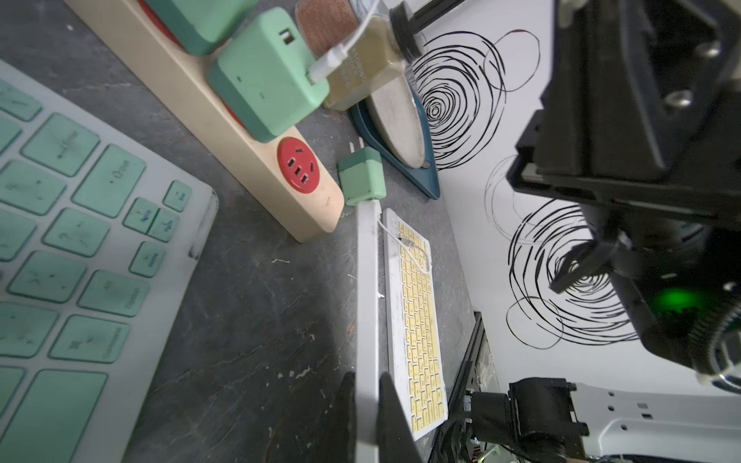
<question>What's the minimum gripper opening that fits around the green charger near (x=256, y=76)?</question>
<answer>5 centimetres</answer>
